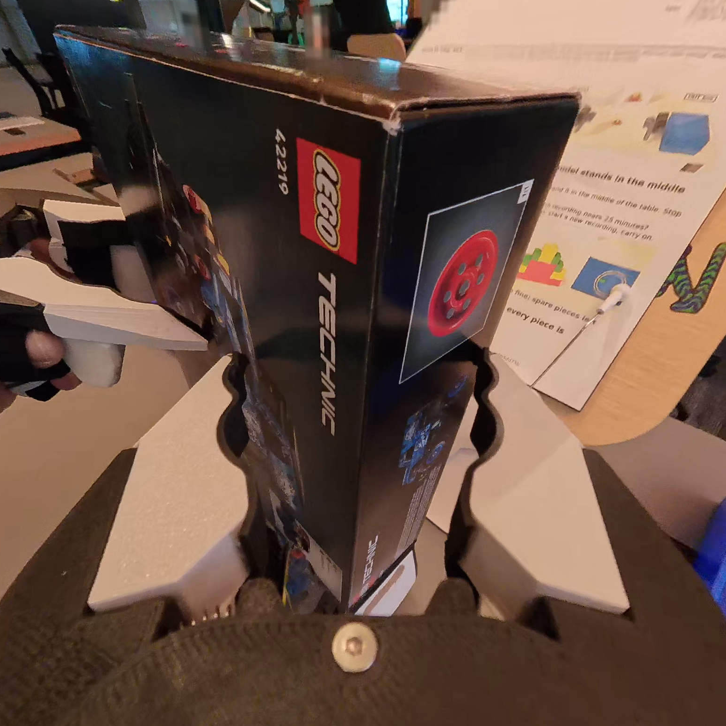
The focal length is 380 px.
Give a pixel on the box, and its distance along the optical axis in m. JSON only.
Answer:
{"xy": [334, 278], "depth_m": 0.092}

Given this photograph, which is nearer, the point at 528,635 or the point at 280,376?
the point at 528,635

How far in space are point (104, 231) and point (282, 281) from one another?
177 mm

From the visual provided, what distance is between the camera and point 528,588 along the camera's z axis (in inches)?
2.33

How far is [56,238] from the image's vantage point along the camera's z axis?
218 mm

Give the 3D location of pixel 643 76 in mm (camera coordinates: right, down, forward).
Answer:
(185, -186, 264)

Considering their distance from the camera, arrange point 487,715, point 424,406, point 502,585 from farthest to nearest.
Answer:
point 424,406, point 502,585, point 487,715

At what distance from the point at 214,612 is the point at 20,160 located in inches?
79.57

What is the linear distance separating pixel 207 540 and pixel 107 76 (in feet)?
0.582

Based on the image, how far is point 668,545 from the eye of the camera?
0.214 feet

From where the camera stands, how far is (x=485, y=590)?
0.068 metres

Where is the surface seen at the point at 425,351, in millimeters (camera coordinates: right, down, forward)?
(18, -3, 109)

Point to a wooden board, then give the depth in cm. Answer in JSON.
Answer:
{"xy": [688, 327], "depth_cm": 22.4}

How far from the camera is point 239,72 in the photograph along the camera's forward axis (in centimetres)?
8.9

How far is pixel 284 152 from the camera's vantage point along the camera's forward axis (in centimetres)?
8.7

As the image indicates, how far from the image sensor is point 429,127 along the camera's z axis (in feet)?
0.226

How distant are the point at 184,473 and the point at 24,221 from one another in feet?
0.681

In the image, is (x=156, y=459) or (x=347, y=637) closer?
(x=347, y=637)

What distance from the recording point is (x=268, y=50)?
0.113 metres
